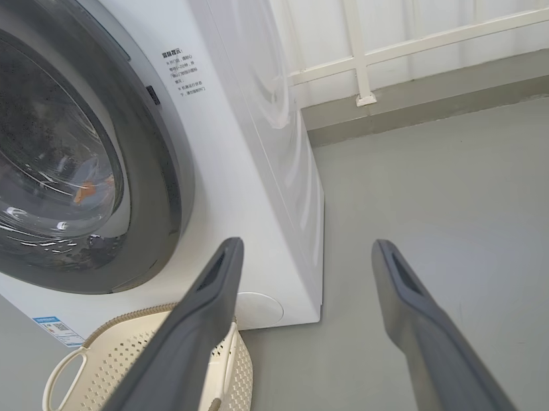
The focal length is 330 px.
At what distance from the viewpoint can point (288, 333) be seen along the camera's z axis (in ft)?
1.831

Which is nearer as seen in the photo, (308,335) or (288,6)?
(308,335)

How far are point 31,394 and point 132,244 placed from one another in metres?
0.510

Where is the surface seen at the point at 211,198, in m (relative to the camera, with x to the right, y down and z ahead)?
(-0.077, -0.009, 0.412)

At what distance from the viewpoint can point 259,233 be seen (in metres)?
0.434

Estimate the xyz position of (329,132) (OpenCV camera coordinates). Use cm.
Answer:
(17.9, -23.5, 102.2)

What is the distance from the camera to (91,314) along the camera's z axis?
61.5cm

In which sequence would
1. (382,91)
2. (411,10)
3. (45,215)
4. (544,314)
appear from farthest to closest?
1. (382,91)
2. (411,10)
3. (45,215)
4. (544,314)

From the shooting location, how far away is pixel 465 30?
898 mm

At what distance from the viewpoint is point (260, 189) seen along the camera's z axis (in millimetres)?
392

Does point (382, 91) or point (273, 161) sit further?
point (382, 91)

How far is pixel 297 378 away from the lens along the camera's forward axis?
19.26 inches

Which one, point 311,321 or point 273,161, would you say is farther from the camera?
point 311,321

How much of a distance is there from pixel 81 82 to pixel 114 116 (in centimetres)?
4.1

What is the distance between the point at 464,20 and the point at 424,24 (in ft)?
0.399

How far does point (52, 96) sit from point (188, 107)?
0.201 m

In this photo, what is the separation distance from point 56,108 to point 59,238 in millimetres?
195

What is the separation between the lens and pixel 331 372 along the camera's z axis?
47.8 centimetres

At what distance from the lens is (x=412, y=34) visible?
95.6cm

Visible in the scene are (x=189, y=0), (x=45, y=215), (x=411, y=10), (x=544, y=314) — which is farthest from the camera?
(x=411, y=10)

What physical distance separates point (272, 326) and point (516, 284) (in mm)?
402

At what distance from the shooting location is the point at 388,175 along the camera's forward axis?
83.1cm

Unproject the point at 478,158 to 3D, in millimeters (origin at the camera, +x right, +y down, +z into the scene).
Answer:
(503, -116, 753)
